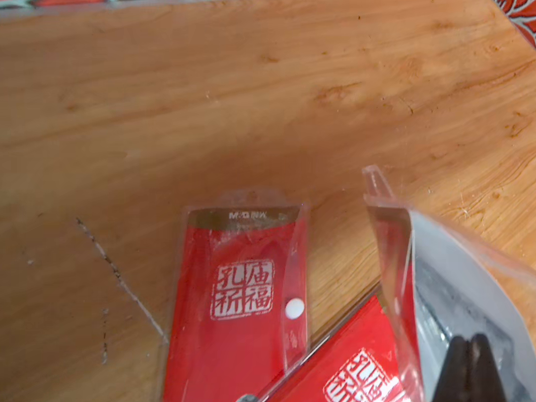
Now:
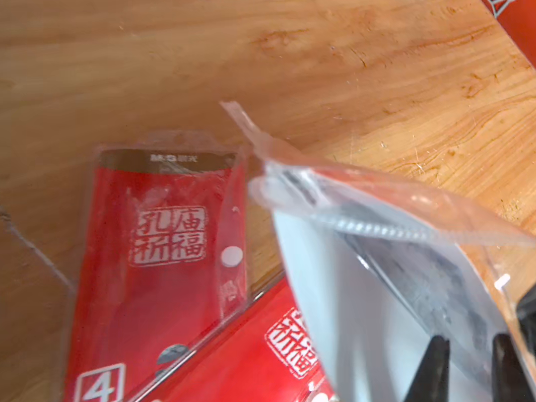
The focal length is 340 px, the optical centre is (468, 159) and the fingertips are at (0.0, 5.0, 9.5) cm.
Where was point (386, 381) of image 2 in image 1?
out of view
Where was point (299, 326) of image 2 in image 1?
[353, 379]
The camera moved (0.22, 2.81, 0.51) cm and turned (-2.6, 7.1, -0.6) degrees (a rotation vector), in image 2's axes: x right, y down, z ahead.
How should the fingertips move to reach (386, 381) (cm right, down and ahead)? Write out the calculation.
Same point in image 1: out of view, so can't triangulate
Depth ≈ 10.6 cm
Right of the camera ≈ -2.6 cm
Down from the camera ≈ 6.5 cm
From the fingertips = (right, down, depth) − fingertips = (-2.6, 6.5, 10.6) − (0.0, 5.0, 9.5) = (-2.6, 1.5, 1.1) cm
Between the fingers? maybe
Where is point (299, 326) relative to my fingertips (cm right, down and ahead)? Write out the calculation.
Same point in image 1: (353, 379)
Lens distortion: small, but non-square pixels can throw off triangulation
Depth ≈ 22.7 cm
Right of the camera ≈ -11.3 cm
Down from the camera ≈ 10.5 cm
From the fingertips = (right, down, depth) − fingertips = (-11.3, 10.5, 22.7) − (0.0, 5.0, 9.5) = (-11.3, 5.5, 13.2) cm
Between the fingers? no
